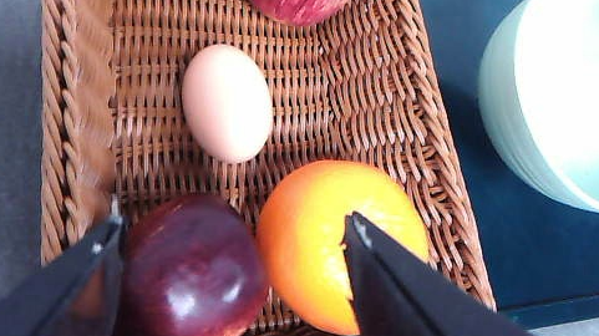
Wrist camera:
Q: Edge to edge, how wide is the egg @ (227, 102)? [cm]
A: Roughly 4.4 centimetres
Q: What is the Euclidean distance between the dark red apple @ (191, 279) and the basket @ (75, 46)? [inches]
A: Roughly 4.1 inches
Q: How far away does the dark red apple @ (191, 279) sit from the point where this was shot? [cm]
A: Roughly 21.1 centimetres
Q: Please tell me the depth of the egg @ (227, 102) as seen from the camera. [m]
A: Roughly 0.268 metres
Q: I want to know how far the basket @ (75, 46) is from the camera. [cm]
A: Roughly 23.3 centimetres
